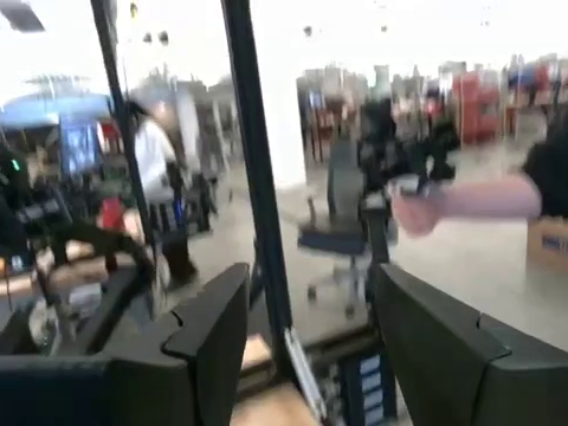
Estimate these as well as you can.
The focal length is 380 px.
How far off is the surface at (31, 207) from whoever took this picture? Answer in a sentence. Seen from the camera, the surface at (31, 207) lies at a depth of 0.45 metres.
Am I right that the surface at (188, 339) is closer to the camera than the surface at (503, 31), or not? yes
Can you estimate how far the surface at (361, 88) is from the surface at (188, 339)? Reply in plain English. Straight-line distance, the surface at (188, 339) to the surface at (361, 88): 5.40 metres.
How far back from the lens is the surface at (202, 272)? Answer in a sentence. The range from the camera to the surface at (202, 272) is 3.35 metres.
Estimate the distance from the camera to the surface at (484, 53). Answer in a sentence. Relative to the camera, the surface at (484, 53) sits at a depth of 4.84 metres.
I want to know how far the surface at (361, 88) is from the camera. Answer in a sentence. From the lens, the surface at (361, 88) is about 5.09 metres away.
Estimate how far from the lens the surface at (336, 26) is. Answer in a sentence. The range from the camera to the surface at (336, 26) is 4.87 metres.
